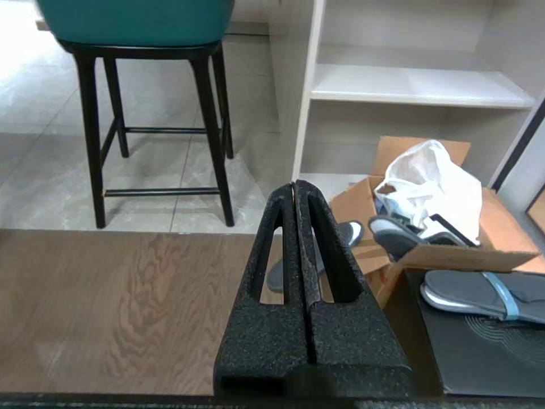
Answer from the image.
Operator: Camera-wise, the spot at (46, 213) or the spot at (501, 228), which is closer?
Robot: the spot at (501, 228)
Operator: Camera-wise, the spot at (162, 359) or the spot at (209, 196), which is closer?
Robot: the spot at (162, 359)
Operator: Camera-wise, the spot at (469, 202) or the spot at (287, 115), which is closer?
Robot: the spot at (469, 202)
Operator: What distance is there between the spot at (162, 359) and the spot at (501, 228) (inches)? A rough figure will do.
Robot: 35 inches
